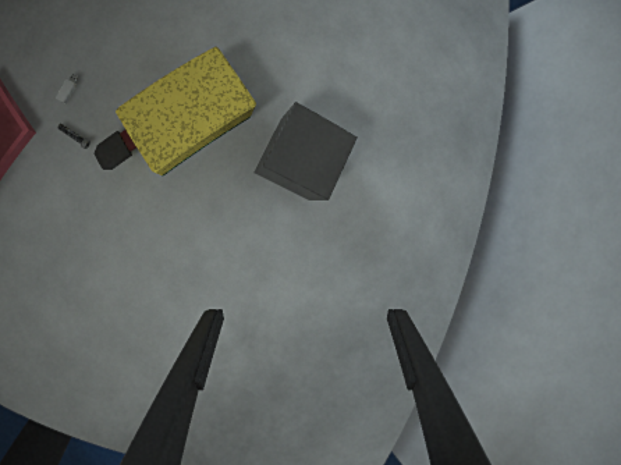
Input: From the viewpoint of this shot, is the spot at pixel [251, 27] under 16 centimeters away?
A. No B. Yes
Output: A
